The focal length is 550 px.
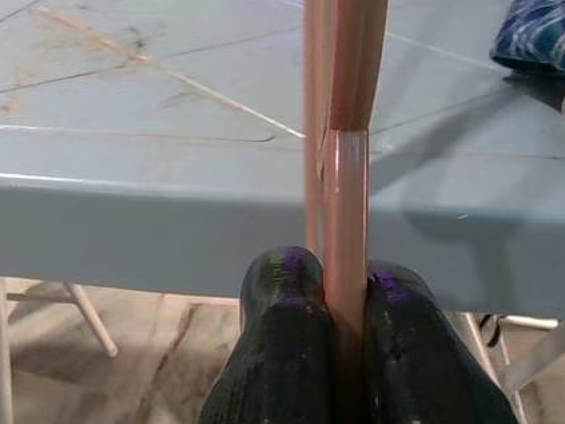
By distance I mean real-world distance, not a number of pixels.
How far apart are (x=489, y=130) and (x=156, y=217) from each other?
11.7cm

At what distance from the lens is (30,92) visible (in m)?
0.221

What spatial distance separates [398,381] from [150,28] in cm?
27.2

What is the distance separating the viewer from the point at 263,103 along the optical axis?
0.216m

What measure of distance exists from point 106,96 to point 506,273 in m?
0.162

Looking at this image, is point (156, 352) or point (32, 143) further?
point (156, 352)

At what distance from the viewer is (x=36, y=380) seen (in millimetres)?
1016

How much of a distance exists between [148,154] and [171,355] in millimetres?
956

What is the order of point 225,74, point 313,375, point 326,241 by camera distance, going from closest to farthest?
point 313,375
point 326,241
point 225,74

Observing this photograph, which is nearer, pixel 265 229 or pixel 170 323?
pixel 265 229

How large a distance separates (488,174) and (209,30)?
0.184 metres

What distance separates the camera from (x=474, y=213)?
15.2cm

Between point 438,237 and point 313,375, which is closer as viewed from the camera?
point 313,375

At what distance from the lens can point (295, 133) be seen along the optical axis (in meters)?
0.195

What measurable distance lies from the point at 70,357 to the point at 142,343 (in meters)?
0.139

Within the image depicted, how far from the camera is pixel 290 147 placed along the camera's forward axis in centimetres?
18.6

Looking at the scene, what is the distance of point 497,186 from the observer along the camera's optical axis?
0.524ft

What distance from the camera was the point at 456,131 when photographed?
18.8cm

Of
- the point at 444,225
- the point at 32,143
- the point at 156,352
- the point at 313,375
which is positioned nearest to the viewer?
the point at 313,375

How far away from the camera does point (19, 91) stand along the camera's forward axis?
222mm

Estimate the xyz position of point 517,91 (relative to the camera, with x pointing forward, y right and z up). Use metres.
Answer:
(0.217, 0.095, 0.048)

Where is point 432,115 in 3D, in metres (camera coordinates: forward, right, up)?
(0.199, 0.055, 0.035)

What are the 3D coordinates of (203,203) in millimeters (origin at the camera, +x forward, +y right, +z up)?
(161, -23, 2)
